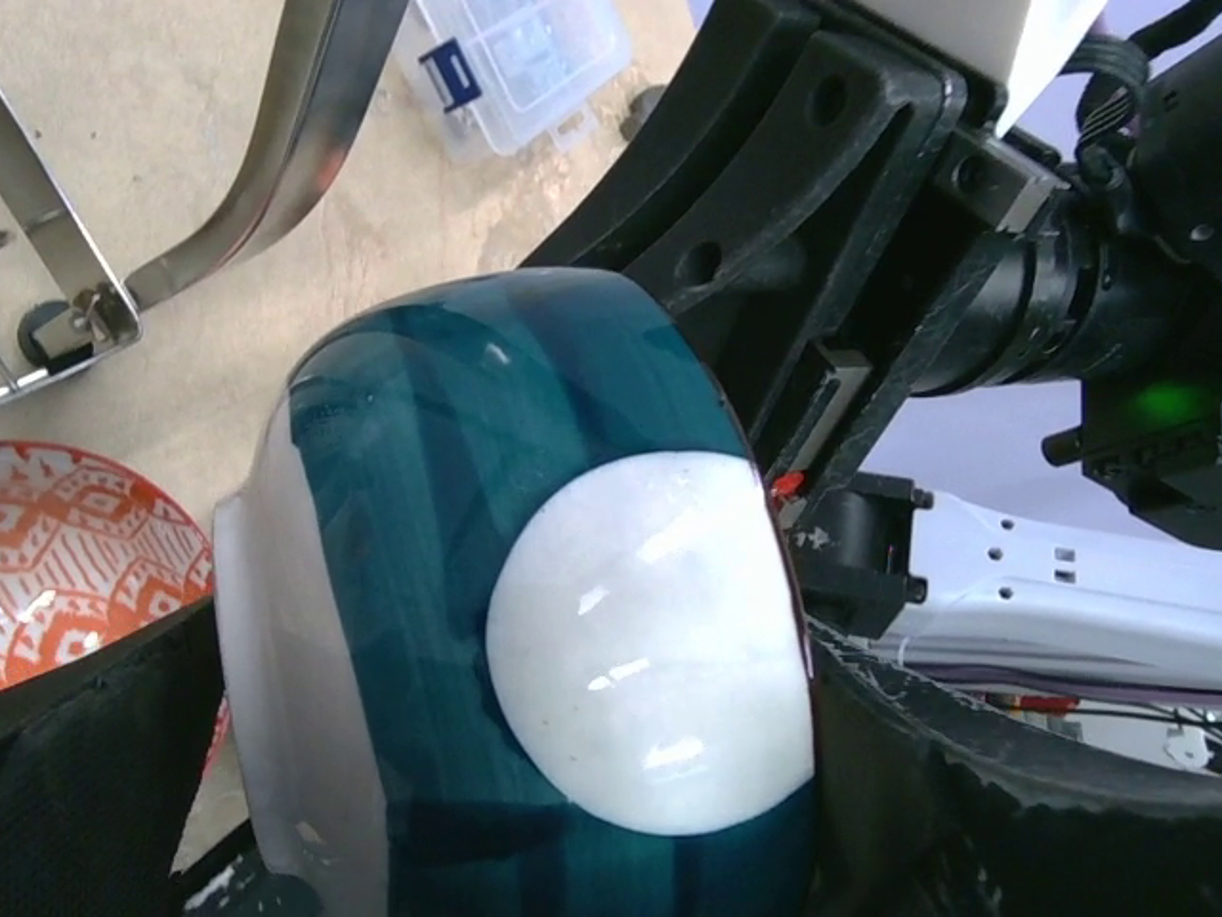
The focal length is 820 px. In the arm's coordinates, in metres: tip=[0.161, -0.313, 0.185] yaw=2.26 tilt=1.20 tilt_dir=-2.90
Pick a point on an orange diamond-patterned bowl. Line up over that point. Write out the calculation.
Orange diamond-patterned bowl: pixel (2, 553)
Spot straight below the gripper: (126, 601)
Gap right in the image ≈ -0.033 m
Gap up in the image ≈ 0.013 m
Image right, in the arm's axes = (cos(yaw), sin(yaw)) = (cos(2.26), sin(2.26)) = (-0.636, 0.772)
Image up, in the arm's axes = (-sin(yaw), cos(yaw)) = (-0.772, -0.636)
Move = gap right * image right + gap up * image up = -0.033 * (-0.636, 0.772) + 0.013 * (-0.772, -0.636) = (0.011, -0.034) m
Goal = tip + move = (0.161, -0.313) + (0.011, -0.034) = (0.172, -0.347) m
Length of the move = sqrt(0.011^2 + (-0.034)^2) = 0.036 m
Lined up before moving (within 0.02 m)? 0.036 >= 0.02, so no
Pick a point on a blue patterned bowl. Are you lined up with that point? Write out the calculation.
Blue patterned bowl: pixel (514, 629)
Spot straight below the gripper: (126, 601)
Gap right in the image ≈ -0.040 m (measured in the arm's xy plane; from this camera angle, the point appears right of the landing spot)
Gap up in the image ≈ -0.002 m
Image right, in the arm's axes = (cos(yaw), sin(yaw)) = (cos(2.26), sin(2.26)) = (-0.636, 0.772)
Image up, in the arm's axes = (-sin(yaw), cos(yaw)) = (-0.772, -0.636)
Move = gap right * image right + gap up * image up = -0.040 * (-0.636, 0.772) + (-0.002) * (-0.772, -0.636) = (0.027, -0.030) m
Goal = tip + move = (0.161, -0.313) + (0.027, -0.030) = (0.188, -0.343) m
Length of the move = sqrt(0.027^2 + (-0.030)^2) = 0.040 m
Lined up (within 0.02 m)? 0.040 >= 0.02, so no
